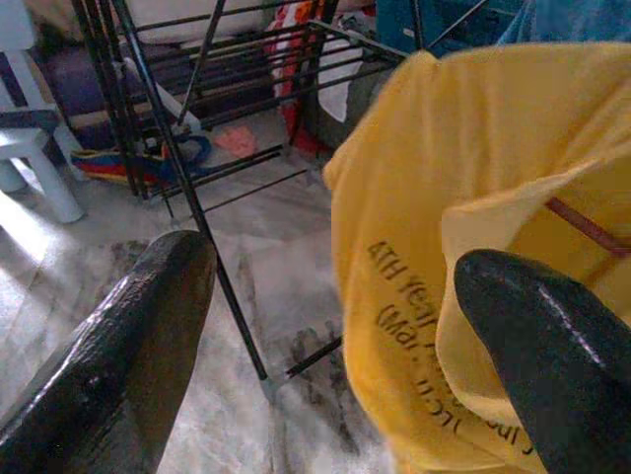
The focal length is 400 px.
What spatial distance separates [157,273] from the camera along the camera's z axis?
75mm

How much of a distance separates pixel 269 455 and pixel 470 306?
0.732 metres

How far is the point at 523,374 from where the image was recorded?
7.6cm

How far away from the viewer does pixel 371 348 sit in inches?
9.90

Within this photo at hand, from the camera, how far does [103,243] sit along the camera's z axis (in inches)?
43.88

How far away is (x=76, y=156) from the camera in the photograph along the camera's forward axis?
109.3cm

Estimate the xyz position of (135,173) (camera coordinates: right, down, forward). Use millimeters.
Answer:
(-470, -158, 1036)

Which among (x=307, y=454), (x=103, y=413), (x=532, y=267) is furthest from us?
(x=307, y=454)

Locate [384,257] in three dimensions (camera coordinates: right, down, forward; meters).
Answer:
(0.040, 0.013, 0.241)

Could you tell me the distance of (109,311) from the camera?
0.212 ft

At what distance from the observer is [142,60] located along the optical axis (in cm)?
53.8

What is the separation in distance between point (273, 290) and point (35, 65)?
0.914m

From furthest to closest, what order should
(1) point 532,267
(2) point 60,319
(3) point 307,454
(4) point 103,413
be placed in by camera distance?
1. (2) point 60,319
2. (3) point 307,454
3. (1) point 532,267
4. (4) point 103,413

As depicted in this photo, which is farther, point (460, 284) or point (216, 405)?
point (216, 405)

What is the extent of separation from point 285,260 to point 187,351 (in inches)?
37.75

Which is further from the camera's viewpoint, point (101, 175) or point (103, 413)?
point (101, 175)

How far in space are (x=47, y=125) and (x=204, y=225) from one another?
0.778m

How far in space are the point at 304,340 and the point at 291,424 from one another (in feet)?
0.586

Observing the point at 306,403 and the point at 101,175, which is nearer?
the point at 306,403

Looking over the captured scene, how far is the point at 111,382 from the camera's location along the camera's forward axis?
0.056 metres

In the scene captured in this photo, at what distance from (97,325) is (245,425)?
777mm

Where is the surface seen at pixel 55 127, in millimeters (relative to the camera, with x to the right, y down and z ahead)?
(-726, -296, 1111)

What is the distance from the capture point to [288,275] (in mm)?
1003
